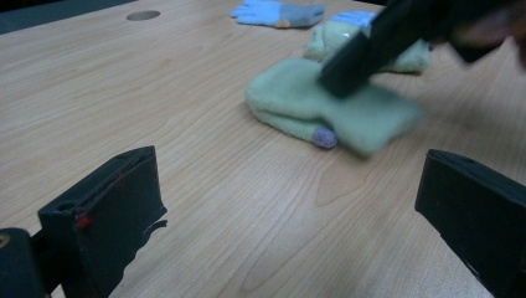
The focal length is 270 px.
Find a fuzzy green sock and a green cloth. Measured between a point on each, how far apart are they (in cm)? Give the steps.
Fuzzy green sock: at (362, 119), depth: about 17.1 cm
Green cloth: at (333, 34), depth: about 26.4 cm
Gap in the image plane: about 9.5 cm
Depth gap = 26.4 - 17.1 = 9.3 cm
Straight-line distance = sqrt(gap in the image plane^2 + depth gap^2) = sqrt(9.5^2 + 9.3^2) = 13.3 cm
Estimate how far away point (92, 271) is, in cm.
6.1
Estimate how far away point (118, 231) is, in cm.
6.9
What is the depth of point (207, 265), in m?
0.125
